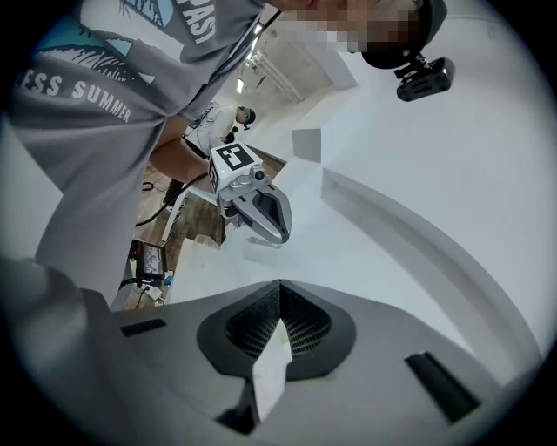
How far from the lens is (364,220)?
1.957ft

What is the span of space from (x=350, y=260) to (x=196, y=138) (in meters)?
1.905

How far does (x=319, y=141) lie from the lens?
2.153ft

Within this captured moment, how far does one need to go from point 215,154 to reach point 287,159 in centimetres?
114.4

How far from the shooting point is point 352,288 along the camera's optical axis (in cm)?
50.8

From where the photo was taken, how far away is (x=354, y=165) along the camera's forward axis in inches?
22.75

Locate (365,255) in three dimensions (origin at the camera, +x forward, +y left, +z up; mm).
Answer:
(531, -394, -159)

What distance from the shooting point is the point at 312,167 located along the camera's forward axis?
762 mm

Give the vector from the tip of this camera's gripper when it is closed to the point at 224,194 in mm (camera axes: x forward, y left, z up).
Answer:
(99, 84, 97)

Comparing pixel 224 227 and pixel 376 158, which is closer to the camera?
pixel 376 158

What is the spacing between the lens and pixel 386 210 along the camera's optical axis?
0.510 metres

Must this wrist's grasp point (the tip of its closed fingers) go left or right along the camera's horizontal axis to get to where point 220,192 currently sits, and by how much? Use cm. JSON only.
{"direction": "left", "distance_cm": 9.1}

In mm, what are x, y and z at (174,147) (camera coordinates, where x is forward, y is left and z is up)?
(239, 249, 174)

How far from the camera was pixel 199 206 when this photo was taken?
2.084 meters

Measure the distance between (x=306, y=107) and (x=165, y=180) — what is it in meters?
2.650

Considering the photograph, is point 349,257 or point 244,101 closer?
point 349,257

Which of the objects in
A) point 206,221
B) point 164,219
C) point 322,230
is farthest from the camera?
point 206,221

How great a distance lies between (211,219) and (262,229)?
2.180 metres

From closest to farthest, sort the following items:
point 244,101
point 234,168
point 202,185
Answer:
point 234,168, point 202,185, point 244,101

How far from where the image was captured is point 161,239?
1106 millimetres

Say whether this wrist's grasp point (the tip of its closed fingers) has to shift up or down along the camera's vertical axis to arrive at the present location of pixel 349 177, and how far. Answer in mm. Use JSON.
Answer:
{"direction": "up", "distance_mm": 265}

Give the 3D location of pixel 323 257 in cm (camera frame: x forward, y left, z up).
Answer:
(67.7, -23.9, -19.7)

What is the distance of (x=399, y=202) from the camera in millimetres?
371

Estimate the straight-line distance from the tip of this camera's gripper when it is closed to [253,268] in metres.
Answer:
0.664

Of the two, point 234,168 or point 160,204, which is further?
point 160,204

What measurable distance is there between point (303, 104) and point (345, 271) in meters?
2.658

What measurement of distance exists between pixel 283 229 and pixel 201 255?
1.660 ft
